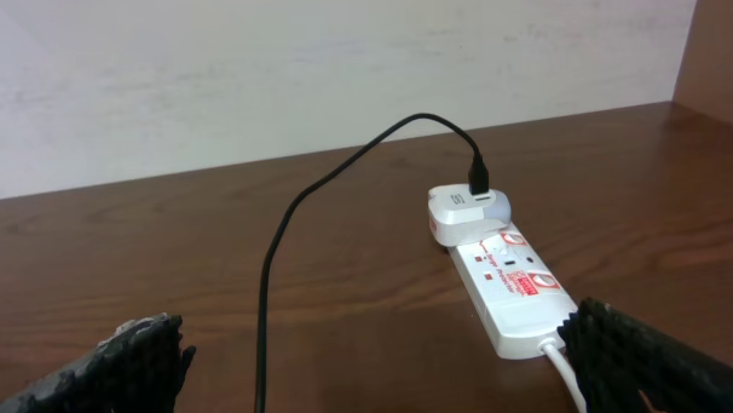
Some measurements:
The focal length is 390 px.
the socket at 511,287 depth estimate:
0.300 metres
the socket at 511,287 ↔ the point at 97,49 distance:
0.587 metres
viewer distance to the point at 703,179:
0.431 metres
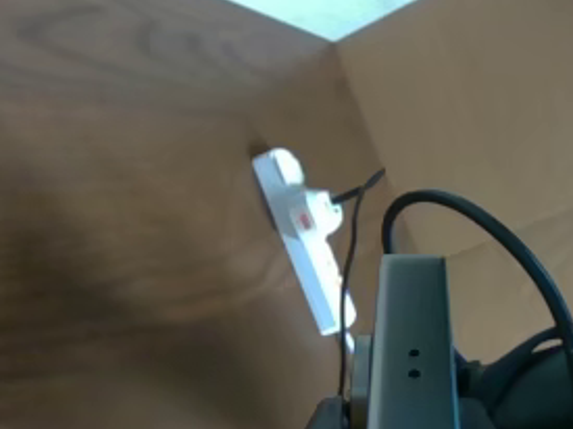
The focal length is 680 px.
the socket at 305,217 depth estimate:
0.717 metres
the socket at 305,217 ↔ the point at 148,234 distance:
0.199 metres
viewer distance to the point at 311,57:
1.054 metres
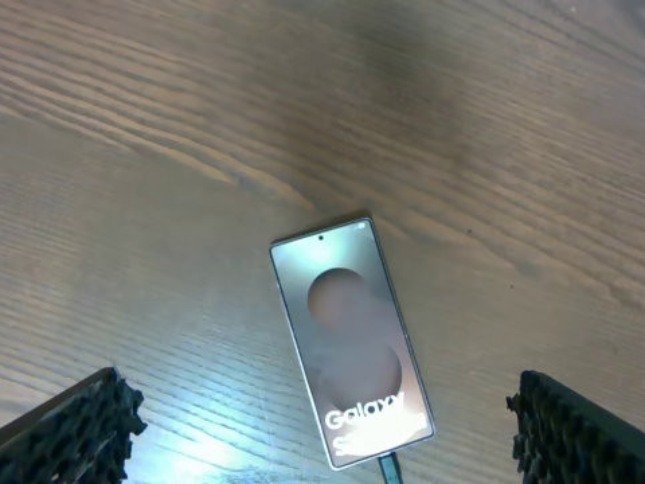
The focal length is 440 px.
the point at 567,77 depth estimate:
0.353 metres
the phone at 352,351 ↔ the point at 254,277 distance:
0.088 metres
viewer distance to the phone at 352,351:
0.309 metres
